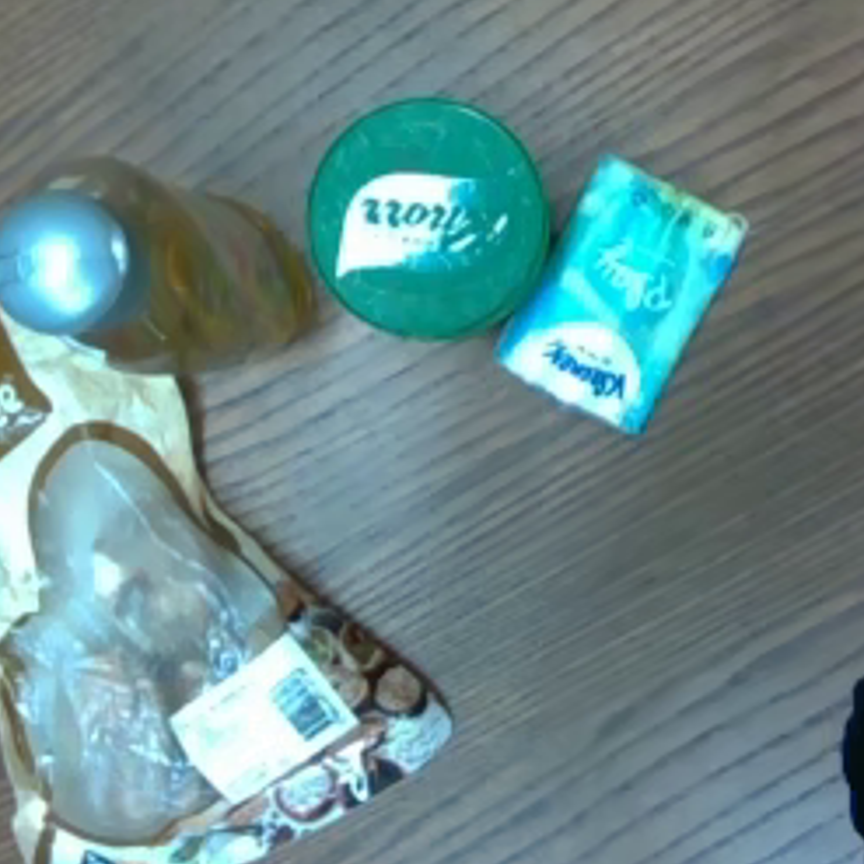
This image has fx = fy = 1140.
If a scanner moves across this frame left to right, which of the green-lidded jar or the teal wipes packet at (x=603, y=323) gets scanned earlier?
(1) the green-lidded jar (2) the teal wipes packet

(1)

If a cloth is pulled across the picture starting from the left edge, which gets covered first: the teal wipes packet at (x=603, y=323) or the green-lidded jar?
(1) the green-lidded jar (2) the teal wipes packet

(1)

